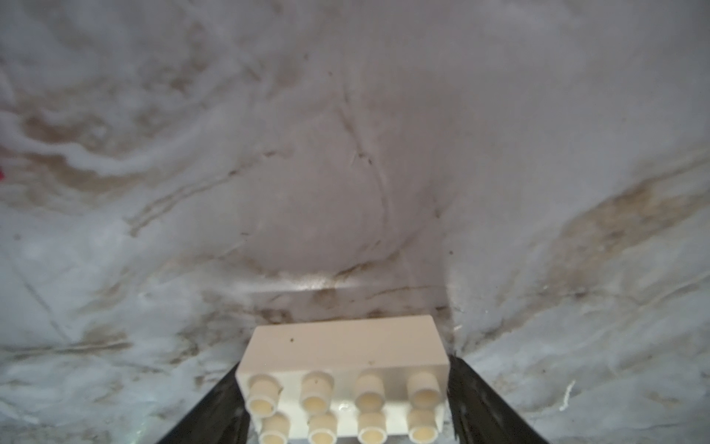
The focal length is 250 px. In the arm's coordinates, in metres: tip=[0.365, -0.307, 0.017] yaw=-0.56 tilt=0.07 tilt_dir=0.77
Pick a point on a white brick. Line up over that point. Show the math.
White brick: at (345, 345)
Where the gripper would land: (351, 372)
Offset right in the image: about -0.002 m
Offset up in the image: about 0.021 m
Image right, in the arm's axes = (cos(yaw), sin(yaw)) = (cos(-0.56), sin(-0.56)) = (0.847, -0.531)
Image up, in the arm's axes = (-sin(yaw), cos(yaw)) = (0.531, 0.847)
Move = offset right * image right + offset up * image up = -0.002 * (0.847, -0.531) + 0.021 * (0.531, 0.847) = (0.009, 0.019) m
Goal = tip + move = (0.365, -0.307) + (0.009, 0.019) = (0.374, -0.288) m
Distance to move = sqrt(0.009^2 + 0.019^2) = 0.021 m
Lined up to begin with (within 0.02 m)? 0.021 >= 0.02, so no
